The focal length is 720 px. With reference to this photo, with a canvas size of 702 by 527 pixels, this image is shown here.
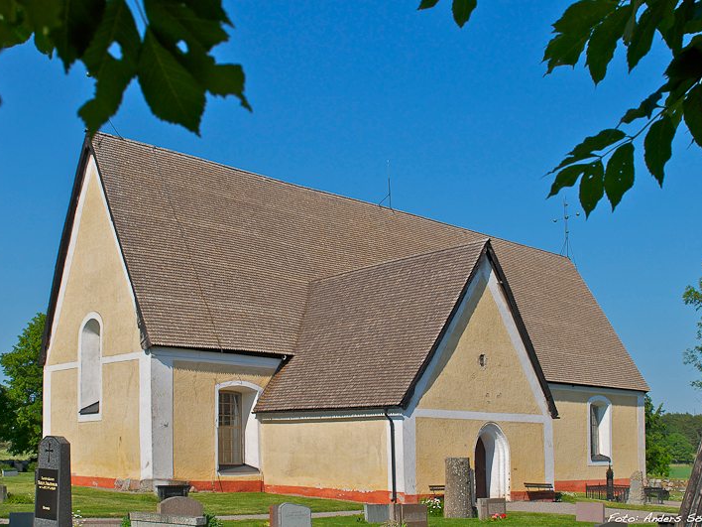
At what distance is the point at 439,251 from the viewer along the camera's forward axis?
21.1 metres

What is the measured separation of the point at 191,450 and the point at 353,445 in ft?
14.5

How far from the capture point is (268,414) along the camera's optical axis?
20.3 metres

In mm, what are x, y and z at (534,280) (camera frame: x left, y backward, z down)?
(-8126, -31776, 745)

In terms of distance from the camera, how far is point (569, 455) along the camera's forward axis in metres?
25.4

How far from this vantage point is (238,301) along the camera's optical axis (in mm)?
21440

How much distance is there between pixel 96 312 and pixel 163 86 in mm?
21038

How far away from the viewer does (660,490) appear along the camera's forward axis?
23946 millimetres

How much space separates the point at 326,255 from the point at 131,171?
24.5 feet

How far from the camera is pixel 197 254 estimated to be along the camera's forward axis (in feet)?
71.1

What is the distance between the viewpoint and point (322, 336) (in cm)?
2136

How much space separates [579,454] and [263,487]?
473 inches

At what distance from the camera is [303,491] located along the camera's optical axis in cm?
1934

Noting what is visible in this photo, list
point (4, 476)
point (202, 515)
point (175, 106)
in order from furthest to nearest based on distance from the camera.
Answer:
point (4, 476)
point (202, 515)
point (175, 106)

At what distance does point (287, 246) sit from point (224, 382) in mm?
6423

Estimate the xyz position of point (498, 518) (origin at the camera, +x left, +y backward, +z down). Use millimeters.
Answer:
(-3253, -15888, 5629)

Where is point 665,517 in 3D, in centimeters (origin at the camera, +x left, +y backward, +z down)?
(-423, -967, 341)

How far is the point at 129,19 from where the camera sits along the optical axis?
142 cm

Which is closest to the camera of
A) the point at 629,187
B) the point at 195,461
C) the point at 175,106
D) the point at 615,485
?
the point at 175,106

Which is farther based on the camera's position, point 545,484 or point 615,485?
point 615,485

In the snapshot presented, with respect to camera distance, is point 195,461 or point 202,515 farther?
point 195,461

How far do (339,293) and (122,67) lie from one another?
21.5m

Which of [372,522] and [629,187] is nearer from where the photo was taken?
[629,187]
